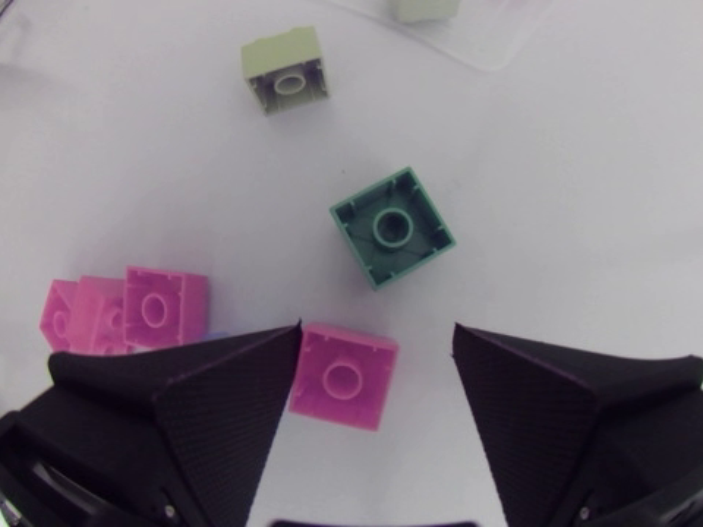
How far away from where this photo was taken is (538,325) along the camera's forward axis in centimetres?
12.2

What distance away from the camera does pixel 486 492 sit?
0.117 metres

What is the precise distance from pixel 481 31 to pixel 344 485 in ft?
0.758

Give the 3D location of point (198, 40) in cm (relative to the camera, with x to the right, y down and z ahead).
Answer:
(-9.2, -12.6, 14.6)

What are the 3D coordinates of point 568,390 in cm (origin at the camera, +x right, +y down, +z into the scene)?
(4.0, 2.4, 4.9)

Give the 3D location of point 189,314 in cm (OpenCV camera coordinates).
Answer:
(-6.1, 1.9, 11.4)

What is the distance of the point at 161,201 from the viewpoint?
0.138m

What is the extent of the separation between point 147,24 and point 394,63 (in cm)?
17.9

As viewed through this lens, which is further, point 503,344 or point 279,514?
point 279,514

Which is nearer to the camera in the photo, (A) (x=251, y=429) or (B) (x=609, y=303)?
(A) (x=251, y=429)

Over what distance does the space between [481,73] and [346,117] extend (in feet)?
0.231

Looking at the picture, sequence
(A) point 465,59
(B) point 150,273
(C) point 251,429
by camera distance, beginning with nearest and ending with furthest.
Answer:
(C) point 251,429 < (B) point 150,273 < (A) point 465,59

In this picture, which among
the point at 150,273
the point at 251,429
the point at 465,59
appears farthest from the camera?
the point at 465,59

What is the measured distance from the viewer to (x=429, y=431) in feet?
0.399

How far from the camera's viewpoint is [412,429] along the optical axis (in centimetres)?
12.2

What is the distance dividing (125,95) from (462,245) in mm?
204

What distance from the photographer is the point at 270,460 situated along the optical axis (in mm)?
124

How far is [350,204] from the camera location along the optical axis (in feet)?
0.355

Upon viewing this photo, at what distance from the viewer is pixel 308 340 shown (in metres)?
0.108

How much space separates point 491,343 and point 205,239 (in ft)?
0.385

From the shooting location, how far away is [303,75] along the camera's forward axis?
0.390ft

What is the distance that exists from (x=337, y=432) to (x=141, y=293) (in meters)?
0.097

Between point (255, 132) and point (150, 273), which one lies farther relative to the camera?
point (255, 132)
